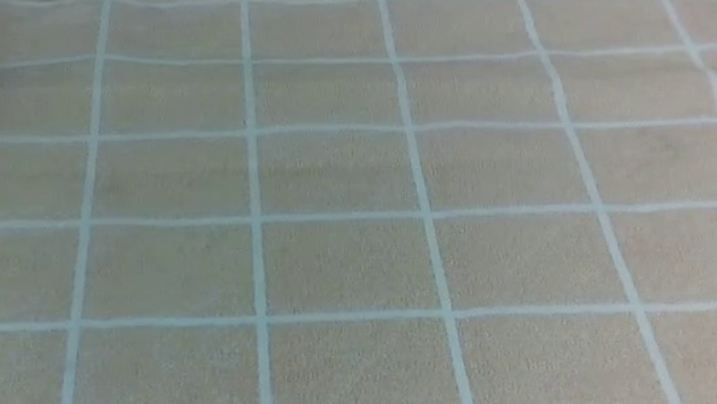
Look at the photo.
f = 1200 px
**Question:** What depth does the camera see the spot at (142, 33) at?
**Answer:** roughly 460 millimeters

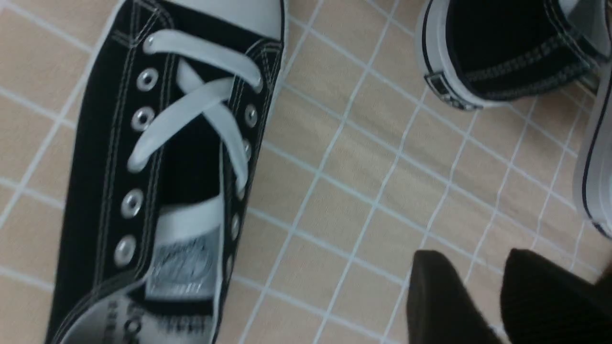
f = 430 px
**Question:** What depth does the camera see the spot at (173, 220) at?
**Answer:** roughly 172 millimeters

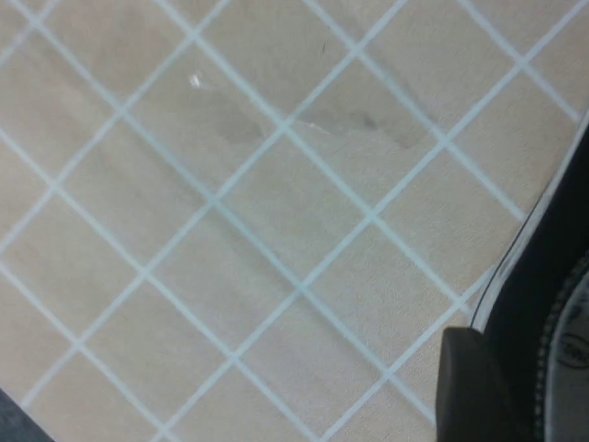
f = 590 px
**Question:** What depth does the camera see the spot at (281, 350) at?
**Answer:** roughly 237 millimeters

